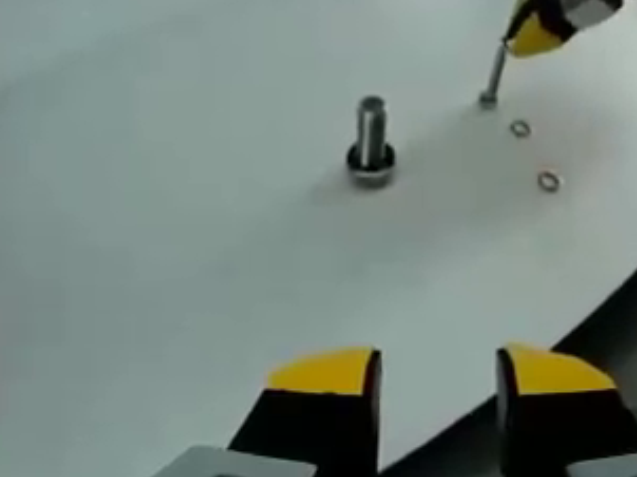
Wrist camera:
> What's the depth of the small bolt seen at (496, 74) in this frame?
34.0 cm
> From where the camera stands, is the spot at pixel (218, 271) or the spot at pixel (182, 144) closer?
the spot at pixel (218, 271)
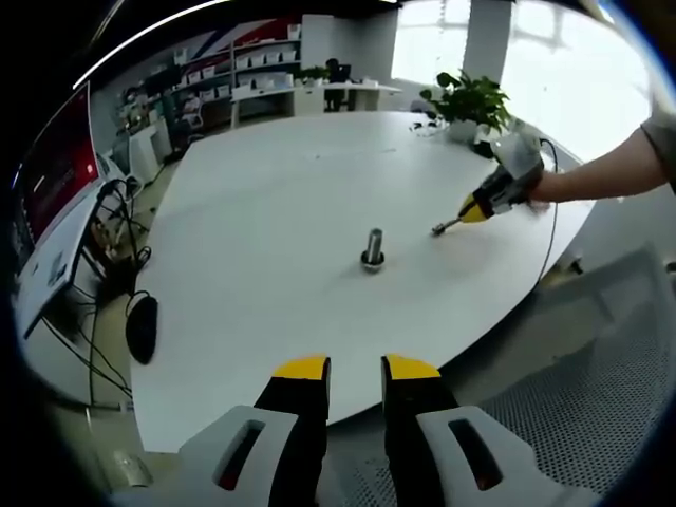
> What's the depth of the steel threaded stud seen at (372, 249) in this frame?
30.9 cm
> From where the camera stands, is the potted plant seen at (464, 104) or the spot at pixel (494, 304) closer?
the spot at pixel (494, 304)
